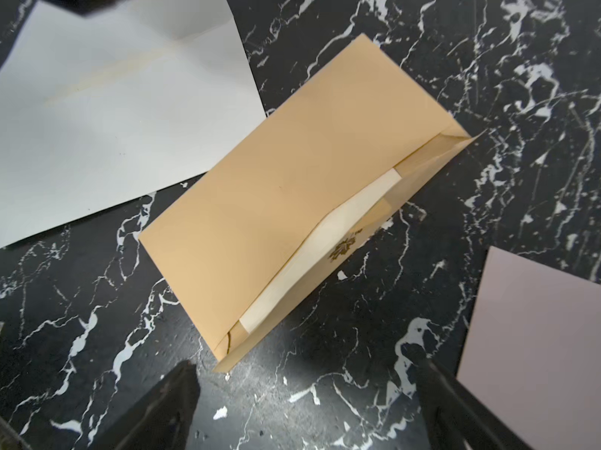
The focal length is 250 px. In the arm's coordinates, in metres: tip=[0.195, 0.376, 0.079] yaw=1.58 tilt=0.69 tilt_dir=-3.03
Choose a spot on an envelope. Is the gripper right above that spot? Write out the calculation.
Envelope: pixel (271, 221)
Going straight down, the gripper lands at: (318, 337)
Gap right in the image ≈ -0.033 m
Gap up in the image ≈ 0.070 m
Image right, in the arm's axes = (cos(yaw), sin(yaw)) = (cos(1.58), sin(1.58)) = (-0.009, 1.000)
Image up, in the arm's axes = (-sin(yaw), cos(yaw)) = (-1.000, -0.009)
Move = gap right × image right + gap up × image up = -0.033 × (-0.009, 1.000) + 0.070 × (-1.000, -0.009) = (-0.070, -0.034) m
New position = tip + move = (0.195, 0.376) + (-0.070, -0.034) = (0.125, 0.342) m
Distance to move = √((-0.070)² + (-0.034)²) = 0.078 m
Lined up (within 0.02 m)? 0.078 ≥ 0.02, so no
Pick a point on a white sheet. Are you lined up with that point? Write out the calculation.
White sheet: pixel (120, 99)
Going straight down, the gripper lands at: (318, 337)
Gap right in the image ≈ -0.158 m
Gap up in the image ≈ 0.163 m
Image right, in the arm's axes = (cos(yaw), sin(yaw)) = (cos(1.58), sin(1.58)) = (-0.009, 1.000)
Image up, in the arm's axes = (-sin(yaw), cos(yaw)) = (-1.000, -0.009)
Move = gap right × image right + gap up × image up = -0.158 × (-0.009, 1.000) + 0.163 × (-1.000, -0.009) = (-0.162, -0.159) m
New position = tip + move = (0.195, 0.376) + (-0.162, -0.159) = (0.033, 0.217) m
Distance to move = √((-0.162)² + (-0.159)²) = 0.227 m
Lined up (within 0.02 m)? 0.227 ≥ 0.02, so no
